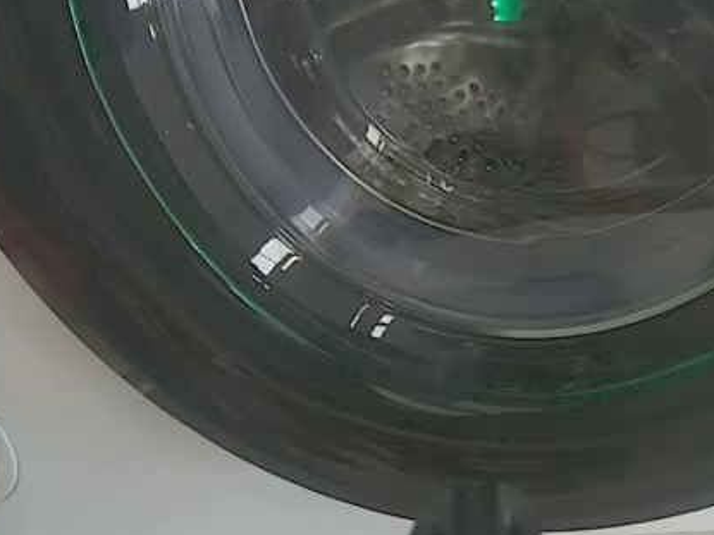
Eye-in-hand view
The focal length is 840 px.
For this image, determine the depth of the spot at pixel column 711, row 453. Report lengths in centimetres.
39.0 cm
Checking: how far is the spot at pixel column 121, row 451 from my camera right now? Report lengths in centimetres.
54.8 cm
The spot at pixel column 422, row 401 is how far from the camera? Report lengths in centimetres.
43.1 cm
